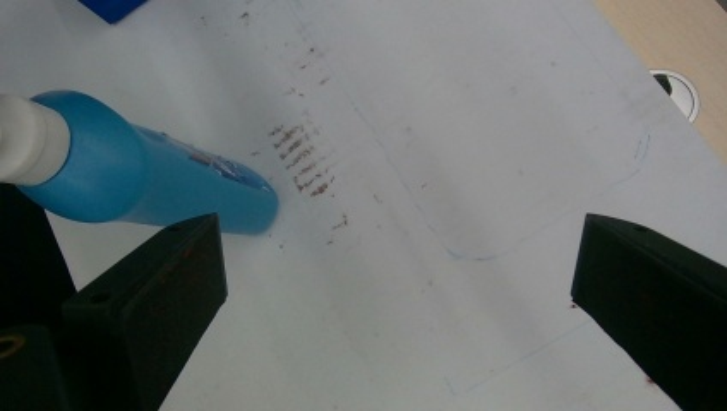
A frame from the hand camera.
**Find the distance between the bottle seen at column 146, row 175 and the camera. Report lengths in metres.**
Close to 0.163 m.

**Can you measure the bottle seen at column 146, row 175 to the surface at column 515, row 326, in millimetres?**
About 257 mm apart.

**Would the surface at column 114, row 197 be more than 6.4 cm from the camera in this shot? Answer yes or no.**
Yes

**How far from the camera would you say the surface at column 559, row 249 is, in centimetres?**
Roughly 27.7 cm.

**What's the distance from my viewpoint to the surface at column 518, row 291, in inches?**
About 10.9 in from the camera.

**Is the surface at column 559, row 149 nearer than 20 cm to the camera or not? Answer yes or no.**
No

